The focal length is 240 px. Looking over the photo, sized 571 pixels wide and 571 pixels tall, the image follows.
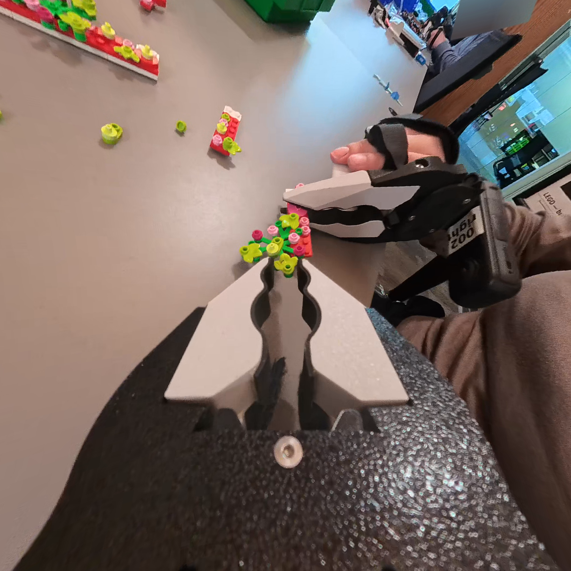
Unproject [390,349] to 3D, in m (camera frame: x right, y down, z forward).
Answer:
(0.034, 0.021, 0.078)

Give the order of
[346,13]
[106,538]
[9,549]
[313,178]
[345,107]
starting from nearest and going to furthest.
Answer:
[106,538] < [9,549] < [313,178] < [345,107] < [346,13]

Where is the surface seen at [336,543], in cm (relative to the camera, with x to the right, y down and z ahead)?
(0.8, 4.2, 3.9)

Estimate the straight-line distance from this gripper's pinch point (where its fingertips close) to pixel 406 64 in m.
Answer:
1.329

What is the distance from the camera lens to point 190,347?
0.255 ft

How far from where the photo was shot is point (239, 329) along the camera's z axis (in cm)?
8.5

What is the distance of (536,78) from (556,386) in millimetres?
2112

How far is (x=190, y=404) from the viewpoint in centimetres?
6.3

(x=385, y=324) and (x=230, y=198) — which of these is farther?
(x=230, y=198)

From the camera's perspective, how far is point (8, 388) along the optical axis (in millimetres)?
91

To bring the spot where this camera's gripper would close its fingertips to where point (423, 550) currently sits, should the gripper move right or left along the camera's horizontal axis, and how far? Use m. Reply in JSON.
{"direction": "right", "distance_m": 0.022}

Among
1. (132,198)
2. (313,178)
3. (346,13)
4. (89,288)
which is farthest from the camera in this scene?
(346,13)

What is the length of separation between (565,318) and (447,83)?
980mm

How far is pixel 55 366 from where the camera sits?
10.0cm

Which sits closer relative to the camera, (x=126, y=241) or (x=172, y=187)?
(x=126, y=241)

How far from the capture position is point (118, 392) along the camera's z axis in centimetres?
6.4

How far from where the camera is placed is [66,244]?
119 millimetres

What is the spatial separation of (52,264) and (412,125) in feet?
0.888

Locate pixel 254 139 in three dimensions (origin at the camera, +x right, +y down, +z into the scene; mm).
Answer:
(-30, -138, 228)

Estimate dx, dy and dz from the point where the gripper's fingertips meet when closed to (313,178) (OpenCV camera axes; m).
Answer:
(0.029, -0.097, 0.099)

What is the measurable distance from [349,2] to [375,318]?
1.313 metres

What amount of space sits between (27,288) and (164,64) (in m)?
0.216

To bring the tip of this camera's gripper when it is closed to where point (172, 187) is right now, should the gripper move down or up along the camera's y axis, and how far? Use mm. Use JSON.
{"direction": "up", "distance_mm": 51}

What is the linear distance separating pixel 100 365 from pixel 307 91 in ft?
1.286

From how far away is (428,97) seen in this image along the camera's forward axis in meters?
0.833

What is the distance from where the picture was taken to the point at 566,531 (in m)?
0.146

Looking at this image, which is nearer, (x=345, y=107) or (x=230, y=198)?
(x=230, y=198)
